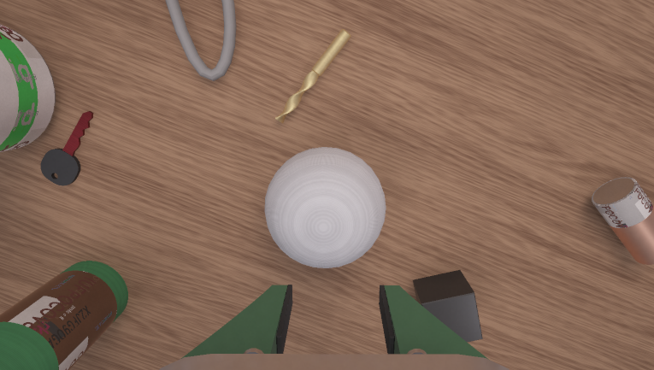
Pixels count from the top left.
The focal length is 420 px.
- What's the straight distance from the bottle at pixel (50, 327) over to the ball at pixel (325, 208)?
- 0.154 m.
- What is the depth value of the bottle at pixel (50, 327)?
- 0.222 m.
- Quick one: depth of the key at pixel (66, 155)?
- 0.265 m.
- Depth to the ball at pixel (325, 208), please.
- 0.202 m.
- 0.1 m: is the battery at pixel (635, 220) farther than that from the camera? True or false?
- True.
